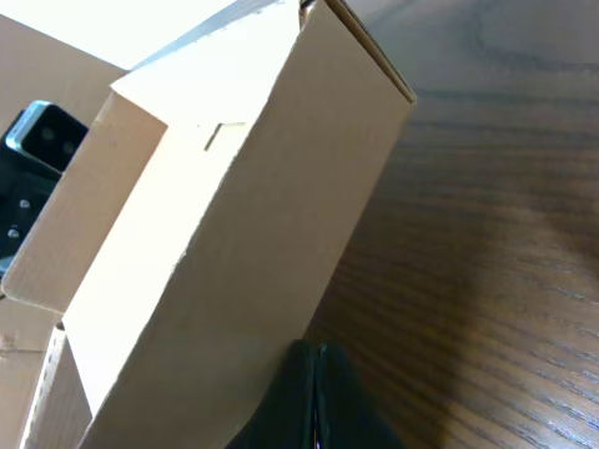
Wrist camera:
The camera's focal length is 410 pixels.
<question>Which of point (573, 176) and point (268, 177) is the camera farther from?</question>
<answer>My answer is point (573, 176).</answer>
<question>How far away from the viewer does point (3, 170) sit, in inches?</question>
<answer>Estimated at 10.8 inches.</answer>
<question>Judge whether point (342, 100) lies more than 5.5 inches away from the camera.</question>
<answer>No</answer>
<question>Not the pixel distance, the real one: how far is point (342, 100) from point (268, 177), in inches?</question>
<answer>Around 1.1 inches.</answer>
